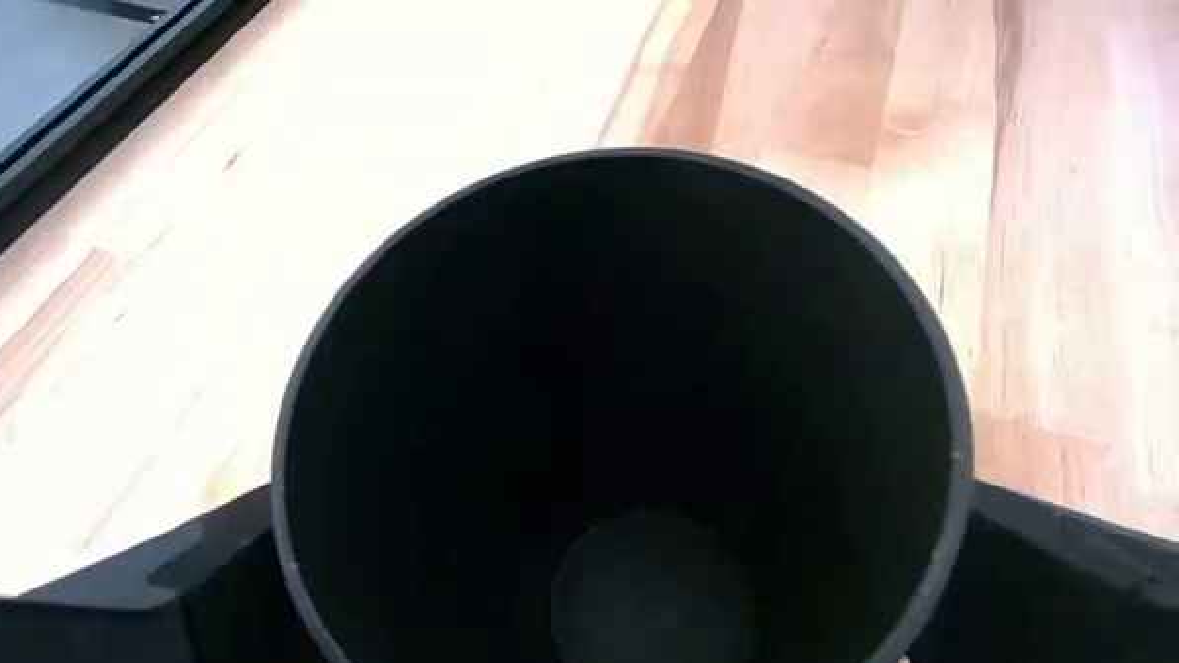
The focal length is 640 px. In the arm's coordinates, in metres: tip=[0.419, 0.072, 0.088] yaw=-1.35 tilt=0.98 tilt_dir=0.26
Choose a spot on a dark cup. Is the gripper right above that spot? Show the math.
Dark cup: pixel (622, 463)
Spot straight below the gripper: (612, 584)
Error right in the image ≈ 0.004 m
Error up in the image ≈ 0.021 m
Image right, in the arm's axes = (cos(yaw), sin(yaw)) = (cos(-1.35), sin(-1.35)) = (0.219, -0.976)
Image up, in the arm's axes = (-sin(yaw), cos(yaw)) = (0.976, 0.219)
Move = error right · image right + error up · image up = 0.004 · (0.219, -0.976) + 0.021 · (0.976, 0.219) = (0.021, 0.001) m
New position = tip + move = (0.419, 0.072) + (0.021, 0.001) = (0.440, 0.073) m
Distance to move = √(0.021² + 0.001²) = 0.021 m
Lined up (within 0.02 m)? 0.021 ≥ 0.02, so no
